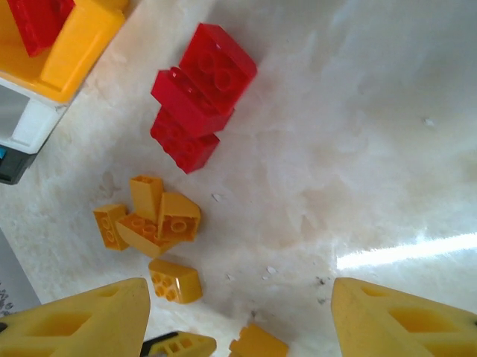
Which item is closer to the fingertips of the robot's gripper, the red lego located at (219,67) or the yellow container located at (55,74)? the red lego
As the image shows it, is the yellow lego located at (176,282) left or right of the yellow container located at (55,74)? right
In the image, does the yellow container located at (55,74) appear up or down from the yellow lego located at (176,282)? up
